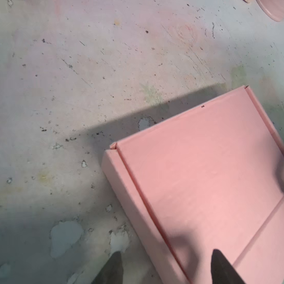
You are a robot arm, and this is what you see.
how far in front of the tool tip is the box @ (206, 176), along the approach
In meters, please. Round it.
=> Looking down the gripper's axis, the fingertips are behind the box @ (206, 176) by 0.04 meters.
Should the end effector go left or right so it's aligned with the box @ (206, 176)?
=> The lateral correction needed for the box @ (206, 176) is to the right.
